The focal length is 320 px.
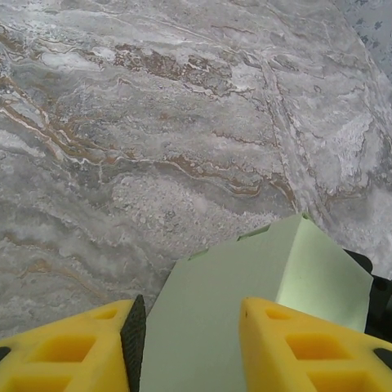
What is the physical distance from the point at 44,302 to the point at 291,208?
207 millimetres

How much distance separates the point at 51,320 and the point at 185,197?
0.113 meters

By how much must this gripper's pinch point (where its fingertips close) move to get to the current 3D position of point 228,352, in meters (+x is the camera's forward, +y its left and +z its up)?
(0.022, -0.013, -0.021)

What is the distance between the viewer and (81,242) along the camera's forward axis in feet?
0.581

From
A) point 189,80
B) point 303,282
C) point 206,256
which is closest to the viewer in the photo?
point 303,282

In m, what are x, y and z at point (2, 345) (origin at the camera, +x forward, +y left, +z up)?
(0.063, 0.039, -0.030)

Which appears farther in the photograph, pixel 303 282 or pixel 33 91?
pixel 33 91

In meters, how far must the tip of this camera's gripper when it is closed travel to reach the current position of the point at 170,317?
0.074

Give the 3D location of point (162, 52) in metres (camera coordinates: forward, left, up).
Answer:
(0.274, 0.029, 0.123)

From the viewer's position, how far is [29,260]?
160mm

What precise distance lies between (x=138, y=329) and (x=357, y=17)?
715 mm

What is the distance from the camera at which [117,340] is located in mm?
66

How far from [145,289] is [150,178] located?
7.4 centimetres

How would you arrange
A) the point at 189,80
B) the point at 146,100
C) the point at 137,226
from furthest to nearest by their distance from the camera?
the point at 189,80 > the point at 146,100 > the point at 137,226

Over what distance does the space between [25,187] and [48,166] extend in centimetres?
1.8

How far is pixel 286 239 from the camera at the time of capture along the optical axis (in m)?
0.133

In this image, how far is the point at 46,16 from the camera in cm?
22.5

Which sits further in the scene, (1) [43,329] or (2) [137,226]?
(2) [137,226]

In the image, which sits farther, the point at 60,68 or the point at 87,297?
the point at 60,68

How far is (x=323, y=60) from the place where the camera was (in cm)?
43.6

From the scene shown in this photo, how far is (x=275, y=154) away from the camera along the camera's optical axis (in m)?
0.300

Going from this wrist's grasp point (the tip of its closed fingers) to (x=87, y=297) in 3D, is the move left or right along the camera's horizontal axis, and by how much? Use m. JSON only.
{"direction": "left", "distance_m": 0.056}

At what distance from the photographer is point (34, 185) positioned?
0.176m

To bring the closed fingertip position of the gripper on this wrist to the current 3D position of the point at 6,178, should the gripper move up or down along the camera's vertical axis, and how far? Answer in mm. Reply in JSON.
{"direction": "up", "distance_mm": 45}

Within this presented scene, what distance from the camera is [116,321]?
0.074 m

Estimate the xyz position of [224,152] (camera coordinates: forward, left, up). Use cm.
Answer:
(26.5, -2.3, 3.6)
